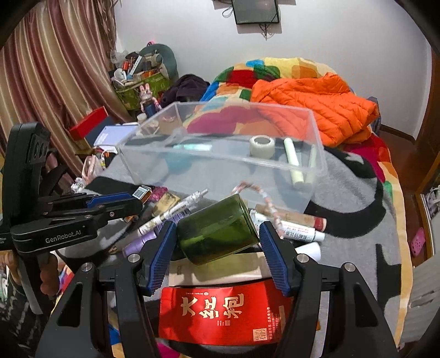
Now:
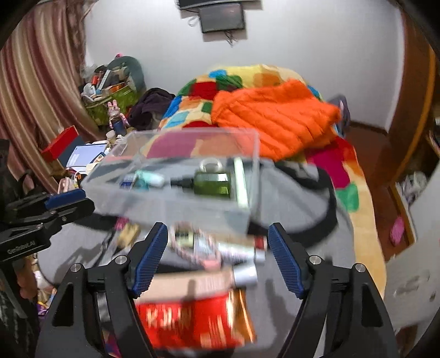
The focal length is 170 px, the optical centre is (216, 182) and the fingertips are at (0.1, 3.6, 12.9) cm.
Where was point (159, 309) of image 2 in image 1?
[200, 296]
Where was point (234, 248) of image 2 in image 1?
[294, 226]
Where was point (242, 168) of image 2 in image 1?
[293, 147]
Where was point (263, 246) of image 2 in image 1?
[322, 227]
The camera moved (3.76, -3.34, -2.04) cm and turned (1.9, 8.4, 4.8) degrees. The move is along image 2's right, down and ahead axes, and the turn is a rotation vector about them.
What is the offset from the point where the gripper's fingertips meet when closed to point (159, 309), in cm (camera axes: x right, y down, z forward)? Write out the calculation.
Same point in image 1: (200, 296)
Lens distortion: too large to triangulate
Depth ≈ 13.8 cm
Right of the camera ≈ -6.1 cm
Down from the camera ≈ 13.6 cm
From the fingertips = (right, down, depth) − fingertips = (-6.1, 13.6, 13.8) − (0.1, 3.6, 12.9) = (-6.2, 10.0, 0.9) cm
Is that point where the fingertips would close? no
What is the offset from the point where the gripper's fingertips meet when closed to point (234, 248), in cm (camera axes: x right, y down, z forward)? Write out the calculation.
Same point in image 1: (294, 226)
Lens distortion: too large to triangulate
Depth ≈ 18.4 cm
Right of the camera ≈ 2.0 cm
Down from the camera ≈ 7.5 cm
From the fingertips = (right, down, depth) − fingertips = (2.0, 7.5, 18.4) − (0.1, 3.6, 12.9) = (1.9, 3.9, 5.5) cm
Is that point where the fingertips would close? no
